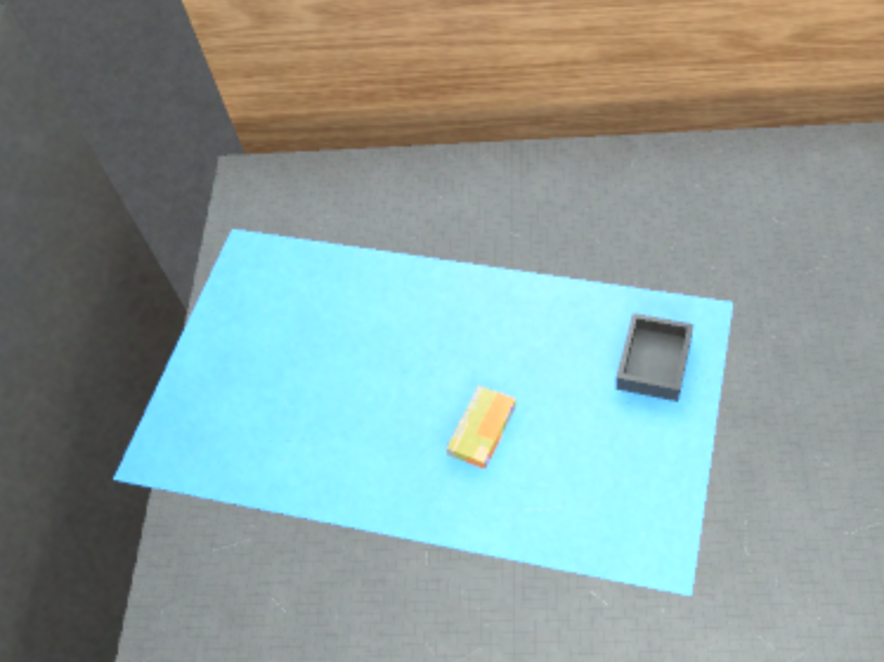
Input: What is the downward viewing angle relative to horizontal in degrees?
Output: 56 degrees.
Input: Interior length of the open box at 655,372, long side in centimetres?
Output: 7.1 centimetres.
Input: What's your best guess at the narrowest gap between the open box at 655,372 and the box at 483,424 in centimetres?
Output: 10.5 centimetres.
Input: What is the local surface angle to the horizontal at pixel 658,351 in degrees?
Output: 0 degrees.
